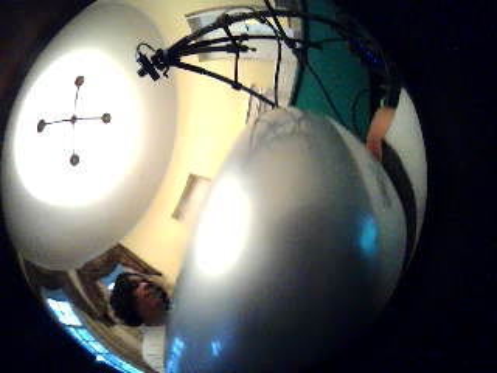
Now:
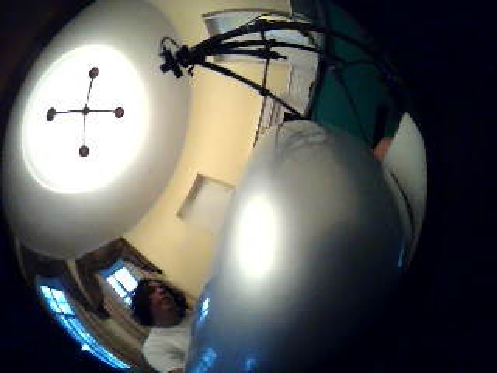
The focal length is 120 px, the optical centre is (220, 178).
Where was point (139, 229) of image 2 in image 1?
[135, 233]
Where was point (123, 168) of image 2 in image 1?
[114, 174]
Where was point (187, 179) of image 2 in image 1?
[179, 180]
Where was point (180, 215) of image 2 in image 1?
[176, 216]
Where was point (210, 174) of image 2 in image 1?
[202, 173]
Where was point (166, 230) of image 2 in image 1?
[163, 233]
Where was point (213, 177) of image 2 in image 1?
[205, 176]
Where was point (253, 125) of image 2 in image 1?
[241, 121]
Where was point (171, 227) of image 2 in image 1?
[167, 229]
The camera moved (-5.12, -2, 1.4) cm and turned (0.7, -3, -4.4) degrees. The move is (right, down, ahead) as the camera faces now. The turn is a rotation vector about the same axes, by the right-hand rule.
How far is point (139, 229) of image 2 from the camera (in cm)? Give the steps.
Match in image 1: (135, 233)
Lens distortion: too large to triangulate
Estimated depth ≈ 289.4 cm
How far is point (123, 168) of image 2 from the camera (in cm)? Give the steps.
Match in image 1: (114, 174)
Lens distortion: too large to triangulate
Estimated depth ≈ 252.5 cm
